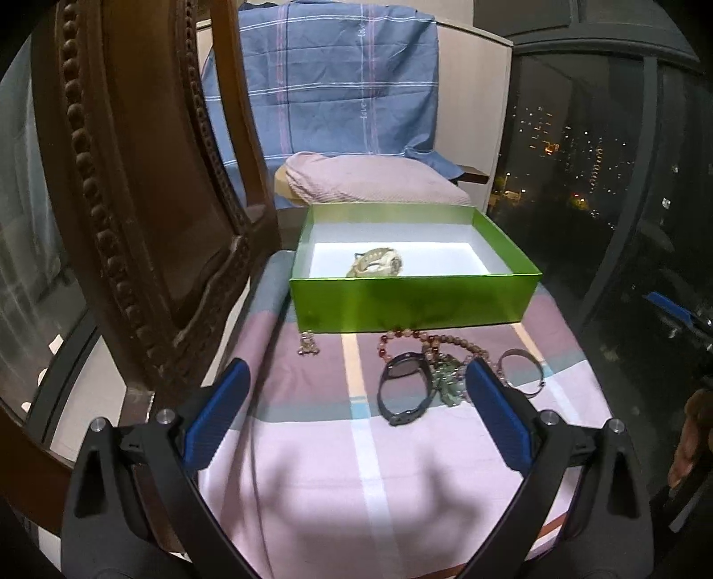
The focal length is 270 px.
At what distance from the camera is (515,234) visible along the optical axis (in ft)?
3.538

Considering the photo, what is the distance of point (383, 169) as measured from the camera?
581mm

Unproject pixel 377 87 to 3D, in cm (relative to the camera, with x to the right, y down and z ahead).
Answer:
(8.3, -75.4, 85.3)

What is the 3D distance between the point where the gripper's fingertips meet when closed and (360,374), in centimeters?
13.0

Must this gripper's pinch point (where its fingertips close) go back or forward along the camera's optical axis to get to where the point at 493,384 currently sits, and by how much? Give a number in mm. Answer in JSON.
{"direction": "back", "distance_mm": 45}

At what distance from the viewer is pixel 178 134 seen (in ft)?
0.504

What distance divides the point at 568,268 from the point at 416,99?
0.854 metres

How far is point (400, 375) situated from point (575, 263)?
0.880 metres

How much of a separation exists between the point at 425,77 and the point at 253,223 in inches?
38.87

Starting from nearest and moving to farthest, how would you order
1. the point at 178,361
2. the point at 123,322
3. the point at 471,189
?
1. the point at 123,322
2. the point at 178,361
3. the point at 471,189

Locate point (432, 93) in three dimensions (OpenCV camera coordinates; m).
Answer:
(0.300, -0.745, 0.856)

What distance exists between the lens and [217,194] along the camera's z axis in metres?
0.220

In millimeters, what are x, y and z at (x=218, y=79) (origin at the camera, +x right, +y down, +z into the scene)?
(-164, -242, 227)

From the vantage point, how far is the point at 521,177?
0.988 meters

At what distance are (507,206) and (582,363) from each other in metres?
1.087

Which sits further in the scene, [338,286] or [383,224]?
[383,224]

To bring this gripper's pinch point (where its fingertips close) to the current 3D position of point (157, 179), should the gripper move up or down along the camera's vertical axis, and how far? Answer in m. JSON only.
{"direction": "up", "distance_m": 0.104}

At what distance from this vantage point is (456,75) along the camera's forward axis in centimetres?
84.3

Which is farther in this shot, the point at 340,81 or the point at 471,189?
the point at 471,189

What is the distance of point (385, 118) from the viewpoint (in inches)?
36.25

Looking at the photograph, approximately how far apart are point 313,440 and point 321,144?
97.7 cm

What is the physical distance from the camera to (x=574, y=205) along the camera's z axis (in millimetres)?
712

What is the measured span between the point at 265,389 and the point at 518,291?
0.930ft

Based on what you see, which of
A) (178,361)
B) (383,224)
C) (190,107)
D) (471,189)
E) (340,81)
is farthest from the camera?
(471,189)

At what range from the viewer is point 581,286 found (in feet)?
2.276

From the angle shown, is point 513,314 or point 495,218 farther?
point 495,218

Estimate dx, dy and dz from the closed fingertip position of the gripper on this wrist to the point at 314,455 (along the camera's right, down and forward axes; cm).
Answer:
(-3.2, 10.0, 5.1)
